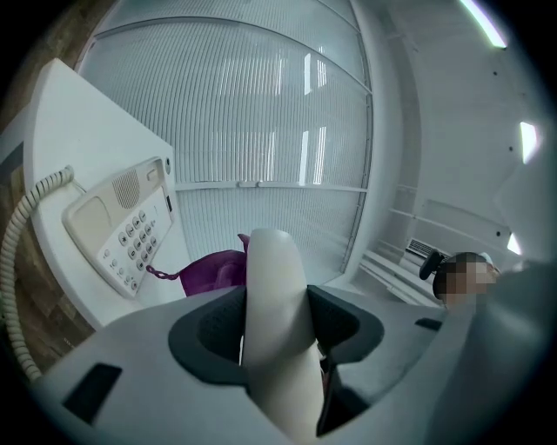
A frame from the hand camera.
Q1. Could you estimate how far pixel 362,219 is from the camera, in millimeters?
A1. 1342

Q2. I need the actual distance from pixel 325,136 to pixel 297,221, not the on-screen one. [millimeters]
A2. 653

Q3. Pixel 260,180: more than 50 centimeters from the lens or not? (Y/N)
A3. Y.

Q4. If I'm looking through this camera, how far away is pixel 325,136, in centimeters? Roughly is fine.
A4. 82

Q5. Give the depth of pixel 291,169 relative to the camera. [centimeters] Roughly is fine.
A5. 78

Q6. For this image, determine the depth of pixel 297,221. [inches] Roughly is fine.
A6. 37

